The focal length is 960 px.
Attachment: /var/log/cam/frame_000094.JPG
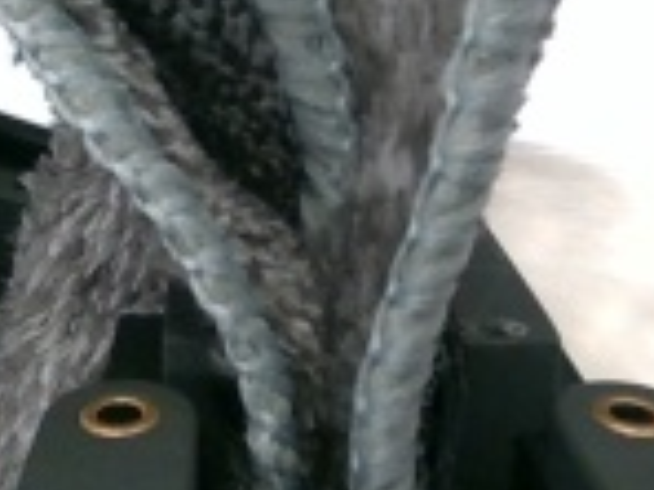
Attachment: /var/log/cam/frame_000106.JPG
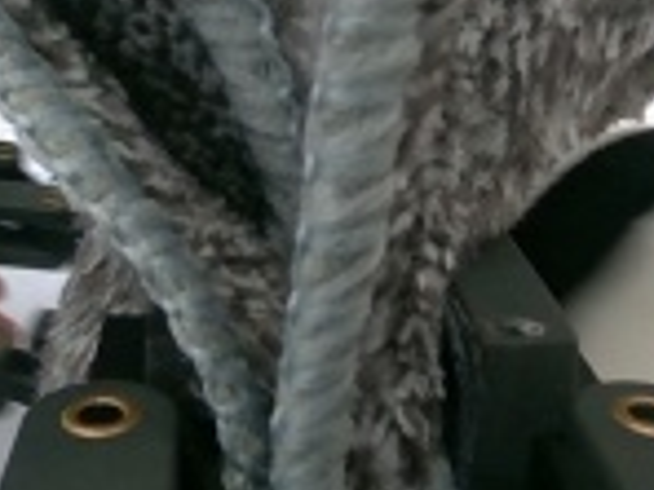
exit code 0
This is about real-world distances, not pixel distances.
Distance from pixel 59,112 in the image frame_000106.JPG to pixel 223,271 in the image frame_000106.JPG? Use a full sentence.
distance from pixel 223,271 in the image frame_000106.JPG to pixel 59,112 in the image frame_000106.JPG is roughly 0.7 in
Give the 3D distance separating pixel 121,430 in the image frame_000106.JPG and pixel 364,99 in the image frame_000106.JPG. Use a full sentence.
distance from pixel 121,430 in the image frame_000106.JPG to pixel 364,99 in the image frame_000106.JPG is roughly 1.2 in
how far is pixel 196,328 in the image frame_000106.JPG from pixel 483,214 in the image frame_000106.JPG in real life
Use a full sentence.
Measured in 3D, the distance from pixel 483,214 in the image frame_000106.JPG to pixel 196,328 in the image frame_000106.JPG is 1.1 in.
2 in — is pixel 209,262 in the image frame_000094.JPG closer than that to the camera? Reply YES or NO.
NO
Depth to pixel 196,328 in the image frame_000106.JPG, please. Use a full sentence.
The z-distance from the camera to pixel 196,328 in the image frame_000106.JPG is 2.9 in.
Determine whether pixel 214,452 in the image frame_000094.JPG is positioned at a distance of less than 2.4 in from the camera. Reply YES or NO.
NO
